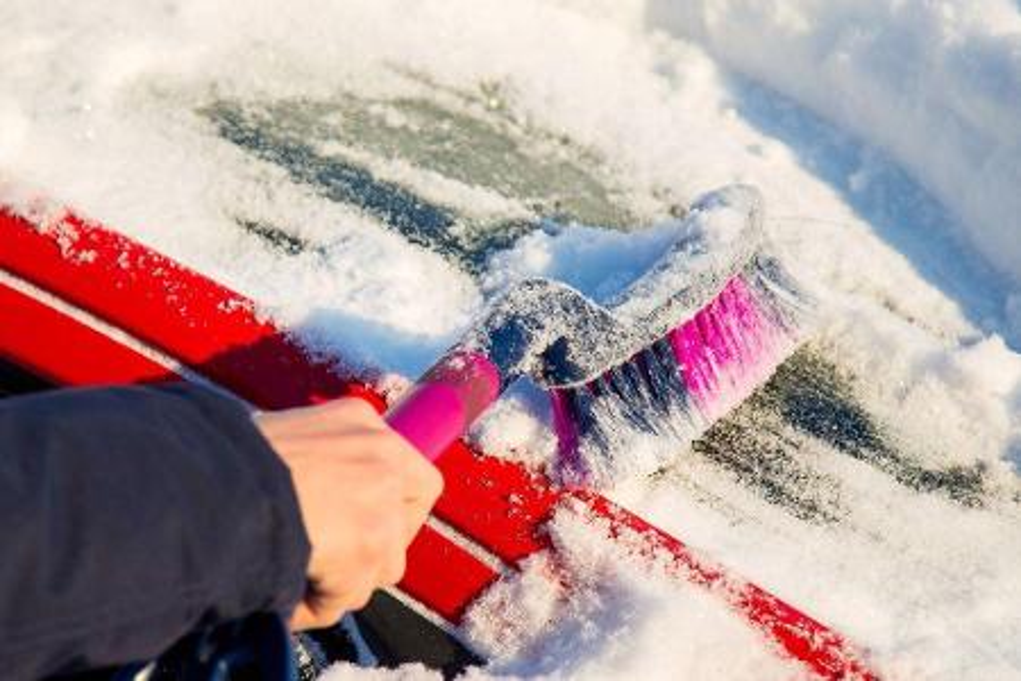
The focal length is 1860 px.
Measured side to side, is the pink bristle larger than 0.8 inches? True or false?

True.

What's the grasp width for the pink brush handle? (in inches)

1.1

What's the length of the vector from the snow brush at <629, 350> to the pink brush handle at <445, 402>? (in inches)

5.1

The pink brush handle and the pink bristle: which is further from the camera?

pink bristle

